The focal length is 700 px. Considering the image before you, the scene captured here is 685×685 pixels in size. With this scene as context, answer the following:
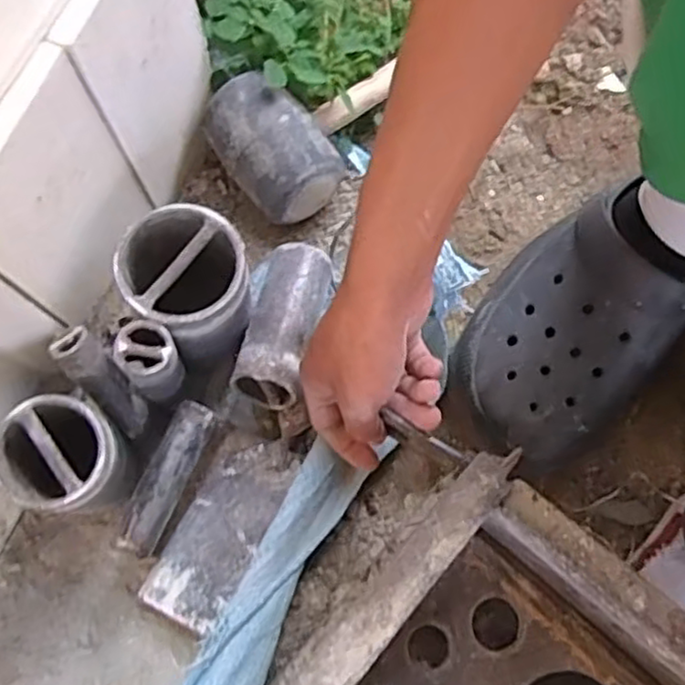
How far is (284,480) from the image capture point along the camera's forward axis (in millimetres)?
471

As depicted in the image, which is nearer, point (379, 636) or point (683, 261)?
point (379, 636)

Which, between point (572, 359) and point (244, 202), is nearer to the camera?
point (572, 359)

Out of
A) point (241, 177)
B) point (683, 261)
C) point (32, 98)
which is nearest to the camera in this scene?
point (32, 98)

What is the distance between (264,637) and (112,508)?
13.2cm

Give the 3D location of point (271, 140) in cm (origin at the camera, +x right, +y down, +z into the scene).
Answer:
(-4.7, -13.5, 46.8)

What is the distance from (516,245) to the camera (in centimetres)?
54.5

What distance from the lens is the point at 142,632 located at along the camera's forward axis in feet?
1.47

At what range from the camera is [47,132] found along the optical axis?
0.34m

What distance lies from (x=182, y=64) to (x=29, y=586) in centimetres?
34.7

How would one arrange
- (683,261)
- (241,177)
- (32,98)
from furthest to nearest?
1. (241,177)
2. (683,261)
3. (32,98)

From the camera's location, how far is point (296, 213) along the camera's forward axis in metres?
0.50

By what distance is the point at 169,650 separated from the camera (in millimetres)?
449

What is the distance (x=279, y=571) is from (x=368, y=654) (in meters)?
0.10

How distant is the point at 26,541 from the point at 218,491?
5.01 inches

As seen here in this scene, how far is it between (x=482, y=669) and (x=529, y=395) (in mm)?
174

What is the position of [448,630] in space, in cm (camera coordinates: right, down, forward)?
(6.8, 18.3, 44.7)

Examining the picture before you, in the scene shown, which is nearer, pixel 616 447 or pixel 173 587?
pixel 173 587

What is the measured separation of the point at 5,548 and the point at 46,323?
0.527 feet

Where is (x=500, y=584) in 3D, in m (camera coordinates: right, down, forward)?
(0.101, 0.156, 0.451)

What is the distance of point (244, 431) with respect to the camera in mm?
485

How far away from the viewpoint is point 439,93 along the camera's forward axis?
0.32 m

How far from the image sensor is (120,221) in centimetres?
44.0
